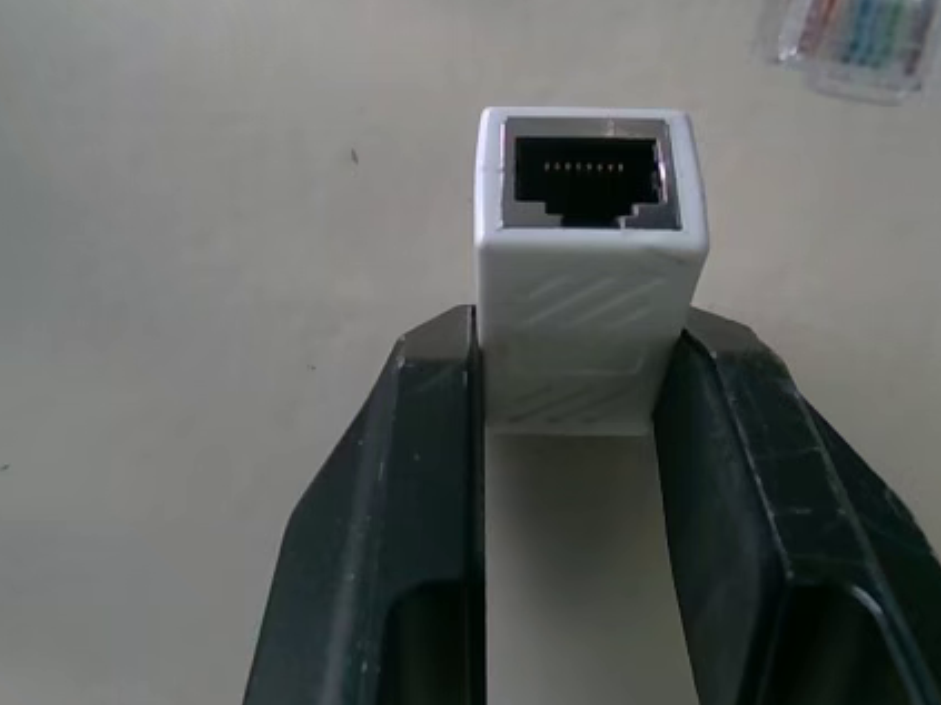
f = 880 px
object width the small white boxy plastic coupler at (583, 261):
2.0 centimetres.
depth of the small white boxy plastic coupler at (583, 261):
8.0 centimetres.
